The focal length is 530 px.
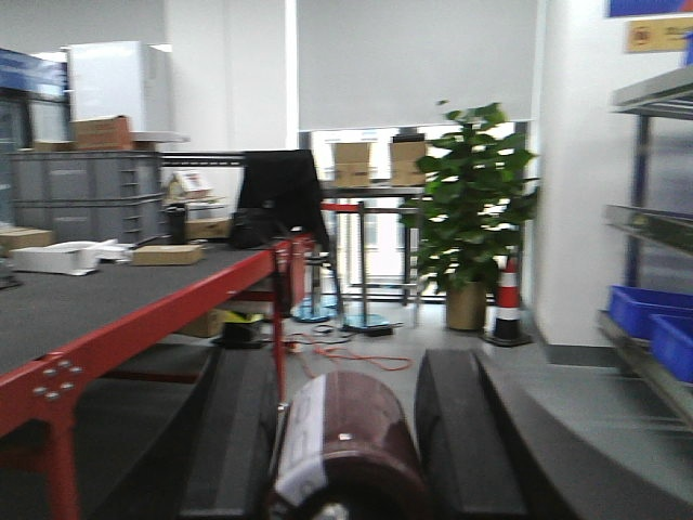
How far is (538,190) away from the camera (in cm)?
361.0

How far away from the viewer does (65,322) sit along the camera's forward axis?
1.078 meters

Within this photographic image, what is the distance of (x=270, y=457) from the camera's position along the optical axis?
9.1 cm

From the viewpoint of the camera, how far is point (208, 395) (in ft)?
0.304

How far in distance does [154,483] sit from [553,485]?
0.053 metres

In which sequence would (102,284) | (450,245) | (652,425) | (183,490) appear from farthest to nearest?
1. (450,245)
2. (652,425)
3. (102,284)
4. (183,490)

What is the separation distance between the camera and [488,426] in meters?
0.087

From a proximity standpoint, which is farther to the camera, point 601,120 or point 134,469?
point 601,120

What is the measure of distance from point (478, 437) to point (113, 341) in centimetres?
112.9

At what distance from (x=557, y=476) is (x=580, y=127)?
3.342 meters

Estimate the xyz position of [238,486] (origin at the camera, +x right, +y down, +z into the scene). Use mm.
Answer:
(-15, 33, 74)

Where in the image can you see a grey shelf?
(649, 221)

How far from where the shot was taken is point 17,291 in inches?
51.01

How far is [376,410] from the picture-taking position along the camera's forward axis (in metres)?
0.099

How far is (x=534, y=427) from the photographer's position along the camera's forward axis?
0.081 metres

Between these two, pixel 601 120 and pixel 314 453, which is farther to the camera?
pixel 601 120

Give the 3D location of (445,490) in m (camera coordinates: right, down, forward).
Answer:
(0.015, 0.037, 0.080)

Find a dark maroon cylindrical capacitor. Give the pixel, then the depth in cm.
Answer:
[352,444], 8.5 cm

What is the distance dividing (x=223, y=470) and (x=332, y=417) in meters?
0.023
